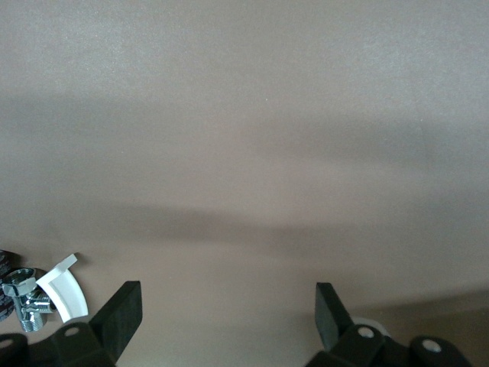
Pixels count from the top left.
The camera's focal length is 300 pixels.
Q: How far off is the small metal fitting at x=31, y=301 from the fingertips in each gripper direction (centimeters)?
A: left by 18.3 / down by 4.9 / forward by 9.5
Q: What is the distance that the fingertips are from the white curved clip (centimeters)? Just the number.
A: 18.1
